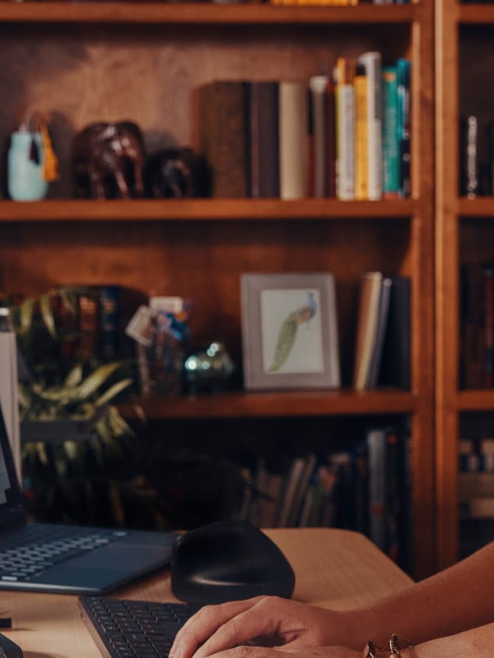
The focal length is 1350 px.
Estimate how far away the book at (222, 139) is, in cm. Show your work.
Opposite edges: (220, 81), (224, 198)
True size ≈ 23.1 cm
Apparent size = √((224 − 220)² + (198 − 81)²) = 117 px
Depth = focal length × true size / apparent size = 1350 × 23.1 / 117 = 266.5 cm
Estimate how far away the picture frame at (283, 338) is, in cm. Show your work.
Opposite edges: (289, 273), (289, 389)
True size ≈ 23.6 cm
Apparent size = 389 − 273 = 116 px
Depth = focal length × true size / apparent size = 1350 × 23.6 / 116 = 274.7 cm
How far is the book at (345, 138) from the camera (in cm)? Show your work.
Opposite edges: (343, 58), (345, 200)
True size ≈ 27.8 cm
Apparent size = √((345 − 343)² + (200 − 58)²) = 142 px
Depth = focal length × true size / apparent size = 1350 × 27.8 / 142 = 264.3 cm
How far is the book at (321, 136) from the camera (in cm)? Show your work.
Opposite edges: (322, 75), (322, 198)
True size ≈ 24.3 cm
Apparent size = 198 − 75 = 123 px
Depth = focal length × true size / apparent size = 1350 × 24.3 / 123 = 266.7 cm
